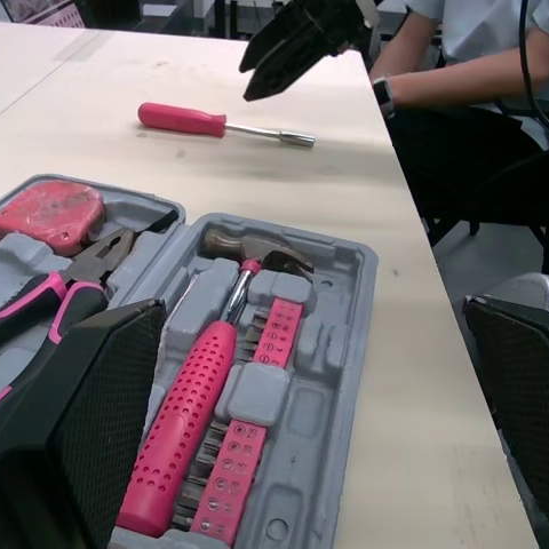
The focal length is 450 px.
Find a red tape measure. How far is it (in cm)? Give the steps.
Location: (42, 215)
Edges: (6, 204), (101, 226)
Size in the image = sqrt((101 - 6)^2 + (226 - 204)^2) = 98 px
True size: about 6.0 cm
Distance from the camera = focal length * true size / size in the image = 450 * 6.0 / 98 = 27.6 cm
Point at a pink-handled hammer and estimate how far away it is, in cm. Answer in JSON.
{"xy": [201, 400], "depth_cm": 19.7}
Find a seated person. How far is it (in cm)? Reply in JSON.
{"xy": [488, 56], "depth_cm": 80.6}
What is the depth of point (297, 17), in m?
0.341
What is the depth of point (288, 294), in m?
0.253
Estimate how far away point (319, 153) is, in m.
0.422
